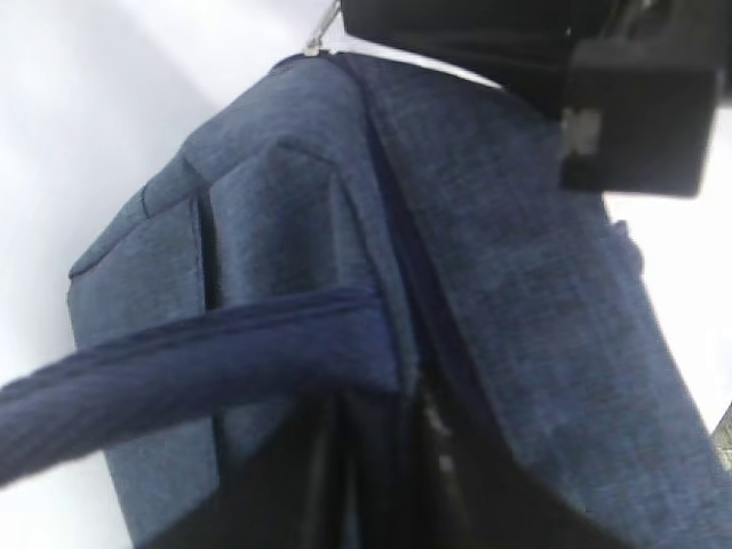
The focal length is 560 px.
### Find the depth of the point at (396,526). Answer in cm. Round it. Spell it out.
nine centimetres

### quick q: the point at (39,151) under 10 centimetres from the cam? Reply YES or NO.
NO

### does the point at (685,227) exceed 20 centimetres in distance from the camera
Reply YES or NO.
YES

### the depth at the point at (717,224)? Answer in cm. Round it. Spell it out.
forty-five centimetres

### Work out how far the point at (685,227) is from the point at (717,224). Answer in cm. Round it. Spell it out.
four centimetres

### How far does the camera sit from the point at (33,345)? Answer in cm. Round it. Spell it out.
twenty-three centimetres

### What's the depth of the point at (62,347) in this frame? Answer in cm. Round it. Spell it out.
twenty-four centimetres

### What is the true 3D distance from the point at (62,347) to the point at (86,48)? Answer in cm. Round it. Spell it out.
thirteen centimetres

